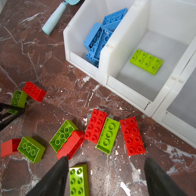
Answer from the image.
1. left or right for the single green lego at [146, 62]
Answer in a sentence.
From the hand's current position, the single green lego at [146, 62] is to the right.
2. Gripper needs to face the containers at [128, 90]. What's the shift across and up/down? (Unit: metres) Answer in a sentence.
The horizontal and vertical correction to target the containers at [128, 90] is 0.047 m to the right and 0.008 m up.
3. vertical gripper-frame offset to the single green lego at [146, 62]? (Unit: metres) Answer in a sentence.
The tool-frame vertical offset from the gripper line to the single green lego at [146, 62] comes out to 0.047 m up.
4. How far ahead along the tool axis is the containers at [128, 90] from the TCP? (Unit: metres) Answer in a sentence.
Projected onto the approach axis, the distance from the fingertips to the containers at [128, 90] comes to 0.129 m.
